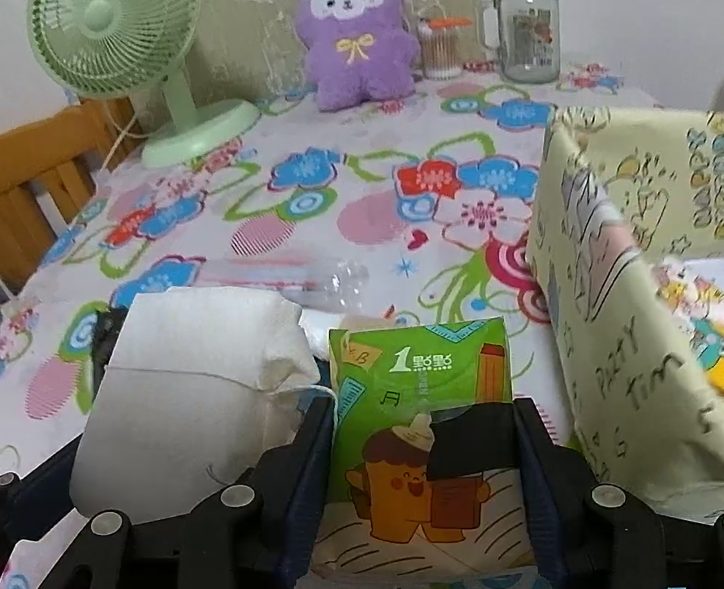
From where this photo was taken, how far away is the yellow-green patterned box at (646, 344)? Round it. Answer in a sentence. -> Seen from the camera, the yellow-green patterned box at (646, 344) lies at a depth of 0.09 meters.
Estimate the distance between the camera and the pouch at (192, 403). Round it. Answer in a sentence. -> The z-distance from the camera to the pouch at (192, 403) is 0.12 meters.
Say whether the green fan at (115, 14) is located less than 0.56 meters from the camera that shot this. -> yes
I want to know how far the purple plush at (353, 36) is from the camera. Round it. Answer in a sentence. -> The z-distance from the camera to the purple plush at (353, 36) is 0.46 meters.
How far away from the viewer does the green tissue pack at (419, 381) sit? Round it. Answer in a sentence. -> The camera is separated from the green tissue pack at (419, 381) by 0.11 meters.
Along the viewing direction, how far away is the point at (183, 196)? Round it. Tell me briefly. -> The point at (183, 196) sits 0.43 meters from the camera.
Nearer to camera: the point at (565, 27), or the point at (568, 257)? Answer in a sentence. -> Of the point at (568, 257) and the point at (565, 27), the one nearer the lens is the point at (568, 257).
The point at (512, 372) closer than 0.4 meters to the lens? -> yes
